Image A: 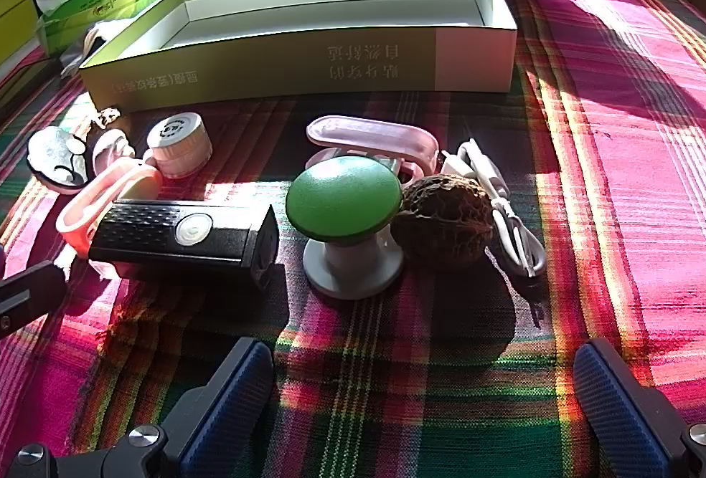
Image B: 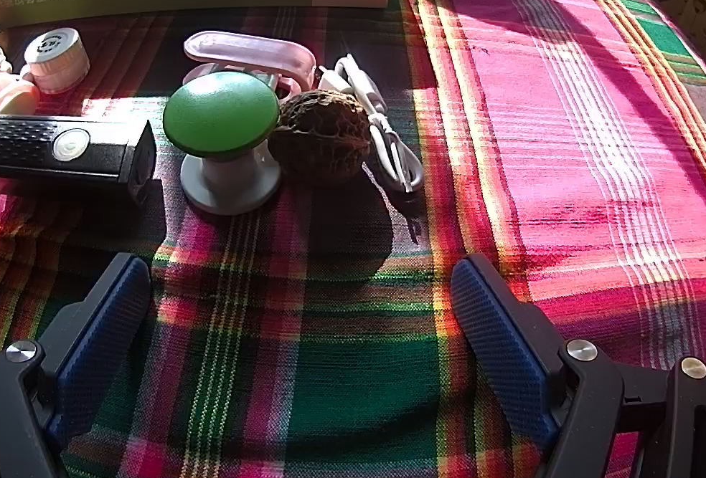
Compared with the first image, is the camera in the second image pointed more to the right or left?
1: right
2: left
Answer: 1
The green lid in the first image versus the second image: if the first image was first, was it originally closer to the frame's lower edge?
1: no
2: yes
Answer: 2
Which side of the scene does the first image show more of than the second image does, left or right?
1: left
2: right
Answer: 1
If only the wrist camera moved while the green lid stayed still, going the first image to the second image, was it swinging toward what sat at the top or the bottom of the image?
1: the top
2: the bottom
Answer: 2
